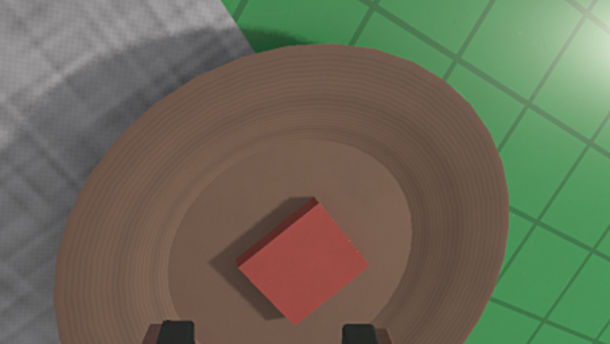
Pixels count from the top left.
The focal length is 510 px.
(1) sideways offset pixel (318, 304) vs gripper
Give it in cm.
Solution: Right 2cm
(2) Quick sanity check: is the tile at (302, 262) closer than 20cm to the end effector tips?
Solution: Yes
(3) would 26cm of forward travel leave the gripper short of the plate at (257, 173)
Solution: No
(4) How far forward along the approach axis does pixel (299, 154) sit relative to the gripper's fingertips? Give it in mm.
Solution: 109mm
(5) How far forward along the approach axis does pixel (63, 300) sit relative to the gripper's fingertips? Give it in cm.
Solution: 7cm
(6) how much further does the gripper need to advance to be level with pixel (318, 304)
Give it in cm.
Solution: 11cm
